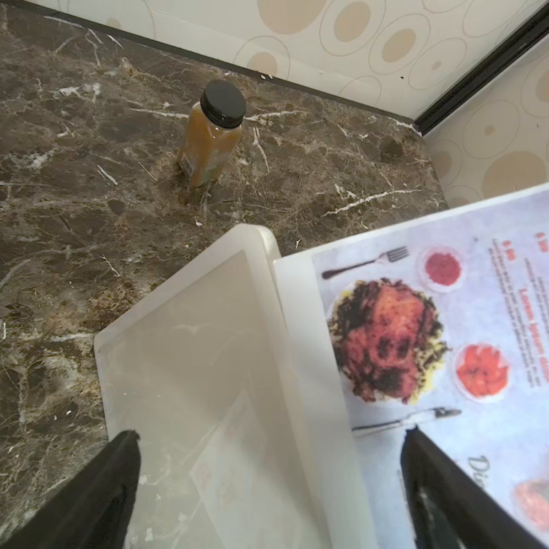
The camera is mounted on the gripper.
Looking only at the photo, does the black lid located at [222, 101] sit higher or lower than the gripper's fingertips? The black lid located at [222, 101] is higher in the photo.
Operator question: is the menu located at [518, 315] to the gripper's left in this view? No
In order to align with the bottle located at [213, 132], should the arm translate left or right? I'm going with left.
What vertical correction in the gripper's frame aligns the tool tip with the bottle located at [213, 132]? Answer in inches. Move the gripper 2.7in up.
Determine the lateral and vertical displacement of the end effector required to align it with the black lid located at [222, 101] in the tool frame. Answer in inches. It's 1.7in to the left and 3.6in up.
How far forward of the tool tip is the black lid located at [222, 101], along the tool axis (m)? Approximately 0.264m.
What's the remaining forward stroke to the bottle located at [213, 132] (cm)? It's 26.4cm.
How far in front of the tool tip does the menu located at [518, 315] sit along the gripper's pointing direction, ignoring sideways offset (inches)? Still 0.8in.
